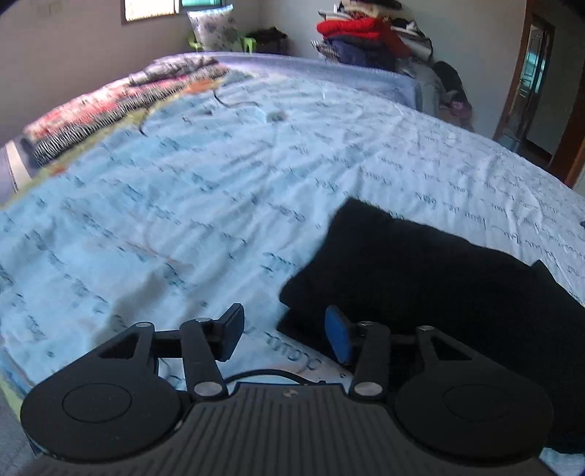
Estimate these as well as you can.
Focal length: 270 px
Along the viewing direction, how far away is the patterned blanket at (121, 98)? 76.6cm
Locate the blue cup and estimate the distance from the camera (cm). no blue cup in view
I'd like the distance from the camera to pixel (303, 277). 23.2cm
